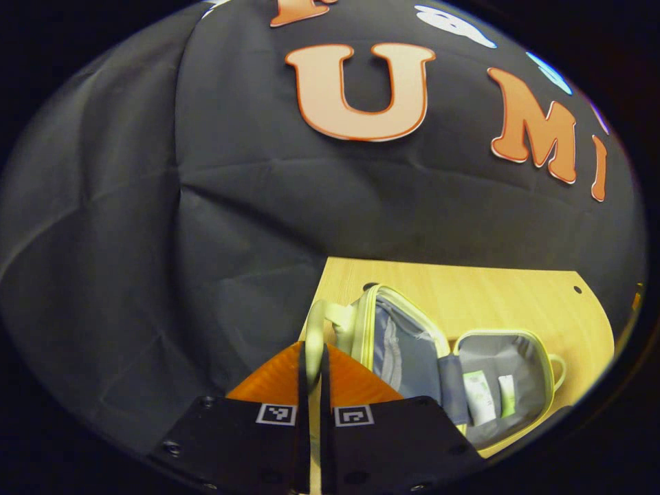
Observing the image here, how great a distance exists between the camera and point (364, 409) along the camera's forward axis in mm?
63

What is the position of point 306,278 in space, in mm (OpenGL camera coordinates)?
(-78, -122, -732)

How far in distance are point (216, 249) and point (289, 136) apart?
0.480m

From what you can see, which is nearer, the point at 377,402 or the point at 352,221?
the point at 377,402

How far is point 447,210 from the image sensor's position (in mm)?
547

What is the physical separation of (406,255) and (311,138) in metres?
0.485

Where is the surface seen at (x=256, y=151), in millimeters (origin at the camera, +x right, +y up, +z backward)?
(-201, 305, -526)

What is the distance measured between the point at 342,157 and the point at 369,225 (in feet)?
0.775

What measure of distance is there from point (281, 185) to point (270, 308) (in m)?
0.459

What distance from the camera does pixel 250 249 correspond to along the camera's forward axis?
0.700 meters

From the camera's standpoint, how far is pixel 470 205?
0.515 m

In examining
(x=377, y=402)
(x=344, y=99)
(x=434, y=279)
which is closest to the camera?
(x=377, y=402)

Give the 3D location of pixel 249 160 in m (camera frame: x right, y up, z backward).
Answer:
(-0.225, 0.285, -0.547)

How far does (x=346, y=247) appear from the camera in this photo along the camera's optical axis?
2.270ft

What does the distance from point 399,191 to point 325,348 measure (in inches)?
20.47

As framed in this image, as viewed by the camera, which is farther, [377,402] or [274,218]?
[274,218]

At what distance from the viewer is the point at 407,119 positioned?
1.333 feet

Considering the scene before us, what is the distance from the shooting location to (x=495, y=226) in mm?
515

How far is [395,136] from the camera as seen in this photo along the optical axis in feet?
1.449

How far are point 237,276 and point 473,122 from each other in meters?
0.903

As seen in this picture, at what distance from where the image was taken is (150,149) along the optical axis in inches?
16.97

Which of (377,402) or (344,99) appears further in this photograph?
(344,99)

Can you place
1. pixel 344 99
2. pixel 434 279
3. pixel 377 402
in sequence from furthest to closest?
pixel 434 279, pixel 344 99, pixel 377 402
